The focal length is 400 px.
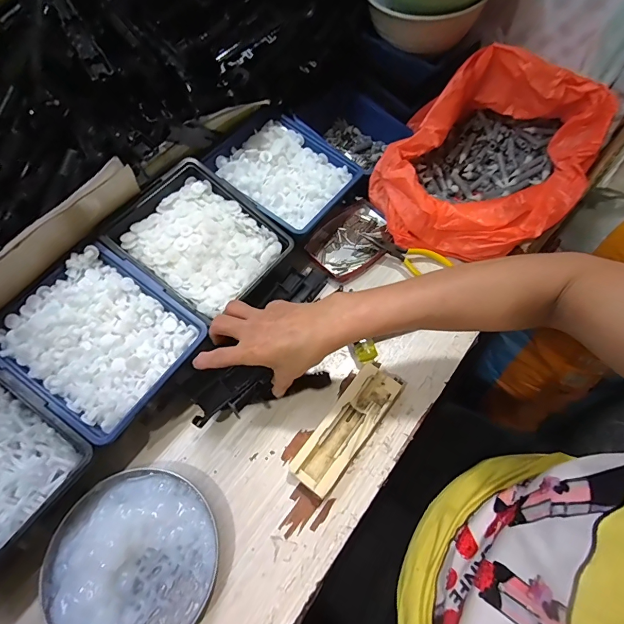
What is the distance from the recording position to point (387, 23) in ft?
1.62

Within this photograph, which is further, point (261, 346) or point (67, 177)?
point (67, 177)

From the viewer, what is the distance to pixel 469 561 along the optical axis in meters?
0.33

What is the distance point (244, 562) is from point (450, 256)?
0.41m

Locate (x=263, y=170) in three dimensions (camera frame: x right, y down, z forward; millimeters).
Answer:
(-61, -180, 503)

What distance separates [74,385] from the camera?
36.7 centimetres

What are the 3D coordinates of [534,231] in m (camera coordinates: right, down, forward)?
(0.269, -0.097, 0.478)

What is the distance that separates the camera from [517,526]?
0.27m

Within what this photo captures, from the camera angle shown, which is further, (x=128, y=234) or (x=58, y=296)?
(x=128, y=234)

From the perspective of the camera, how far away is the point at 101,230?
441 mm

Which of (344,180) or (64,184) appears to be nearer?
(64,184)

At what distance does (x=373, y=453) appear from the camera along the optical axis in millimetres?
404

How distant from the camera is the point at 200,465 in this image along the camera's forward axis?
0.39 metres

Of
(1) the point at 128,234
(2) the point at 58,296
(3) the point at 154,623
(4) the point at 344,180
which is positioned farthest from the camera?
(4) the point at 344,180

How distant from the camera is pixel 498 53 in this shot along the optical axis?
46.5cm

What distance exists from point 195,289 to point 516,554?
361 mm

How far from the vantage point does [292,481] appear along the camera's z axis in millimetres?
389

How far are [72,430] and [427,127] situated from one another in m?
0.51

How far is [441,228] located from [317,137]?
0.665 ft

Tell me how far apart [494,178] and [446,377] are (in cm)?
30.5

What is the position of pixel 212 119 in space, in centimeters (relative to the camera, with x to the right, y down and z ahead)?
(-11.8, -22.9, 47.0)

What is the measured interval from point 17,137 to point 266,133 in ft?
0.90

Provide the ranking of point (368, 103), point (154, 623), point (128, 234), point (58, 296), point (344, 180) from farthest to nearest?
point (368, 103) > point (344, 180) > point (128, 234) > point (58, 296) > point (154, 623)
